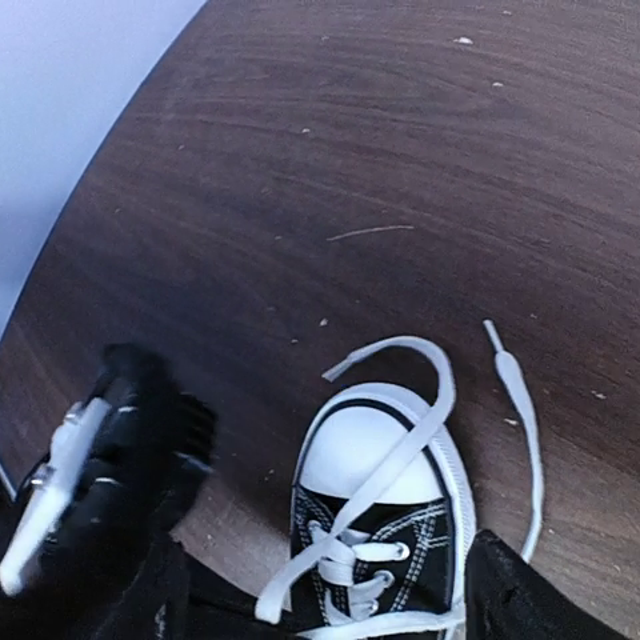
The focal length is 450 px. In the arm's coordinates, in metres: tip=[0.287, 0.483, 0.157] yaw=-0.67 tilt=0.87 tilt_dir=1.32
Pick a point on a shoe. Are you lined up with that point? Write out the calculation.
Shoe: pixel (382, 494)
Where the gripper would land, going straight down: (428, 517)
Gap right in the picture ~ -0.019 m
Gap up in the picture ~ 0.011 m
Picture right, in the arm's axes = (cos(yaw), sin(yaw)) = (cos(-0.67), sin(-0.67)) = (0.784, -0.621)
Picture up, in the arm's axes = (-sin(yaw), cos(yaw)) = (0.621, 0.784)
Move = gap right * picture right + gap up * picture up = -0.019 * (0.784, -0.621) + 0.011 * (0.621, 0.784) = (-0.008, 0.020) m
Goal = tip + move = (0.287, 0.483) + (-0.008, 0.020) = (0.279, 0.503) m
Distance to move = sqrt((-0.008)**2 + 0.020**2) = 0.022 m
Lined up (within 0.02 m)? 0.022 >= 0.02, so no
